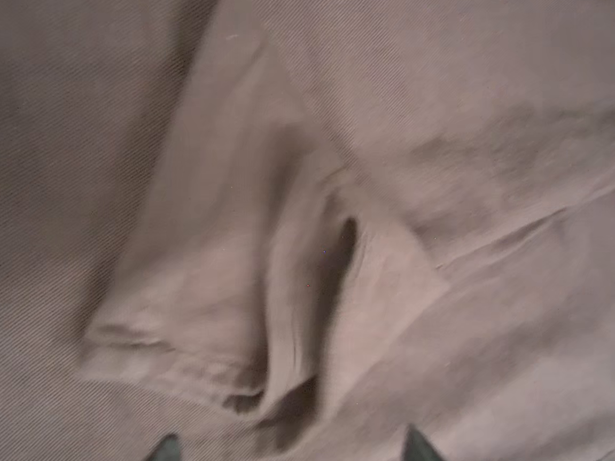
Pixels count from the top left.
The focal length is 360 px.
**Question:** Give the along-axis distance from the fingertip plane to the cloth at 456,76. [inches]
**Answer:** About 6.4 inches.

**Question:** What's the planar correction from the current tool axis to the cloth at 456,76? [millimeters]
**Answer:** Right 96 millimeters, up 74 millimeters.

